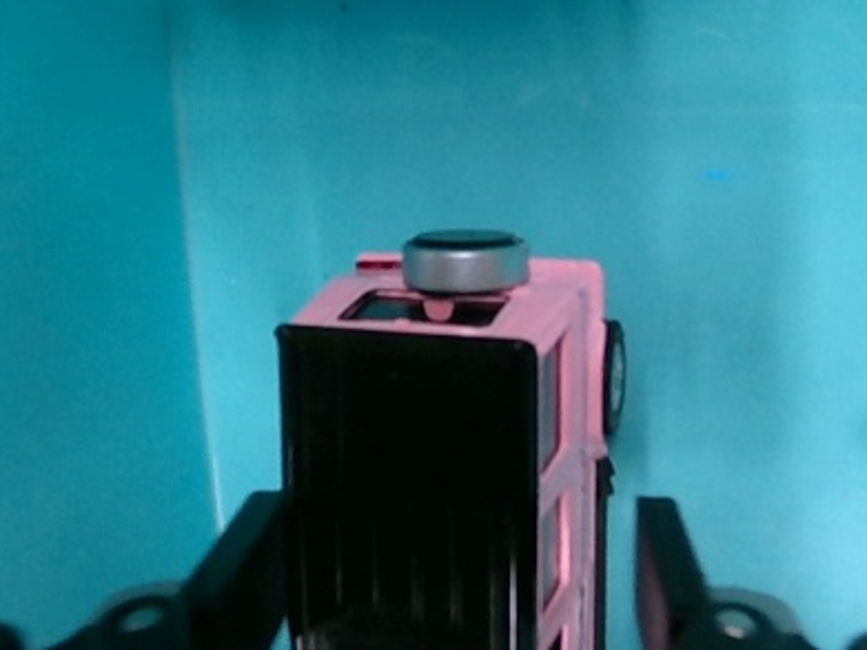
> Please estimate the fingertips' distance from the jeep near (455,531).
It's 0.036 m.
